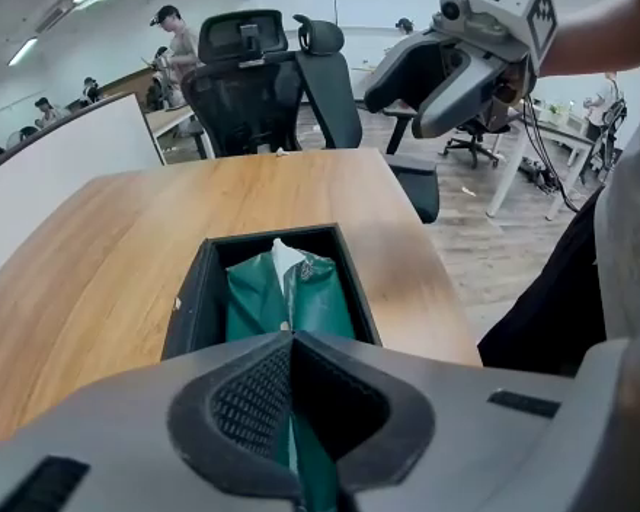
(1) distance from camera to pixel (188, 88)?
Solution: It's about 56.0 centimetres away.
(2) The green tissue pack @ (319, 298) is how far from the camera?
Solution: Somewhere near 14.5 centimetres.
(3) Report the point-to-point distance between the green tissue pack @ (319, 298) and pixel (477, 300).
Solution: Somewhere around 128.6 centimetres.
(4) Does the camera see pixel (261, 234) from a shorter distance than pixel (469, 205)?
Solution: yes
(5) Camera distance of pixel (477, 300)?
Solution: It's 108.4 centimetres away.
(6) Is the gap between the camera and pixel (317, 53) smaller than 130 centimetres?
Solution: yes
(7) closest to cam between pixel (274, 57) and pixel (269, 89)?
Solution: Pixel (274, 57), it seems.
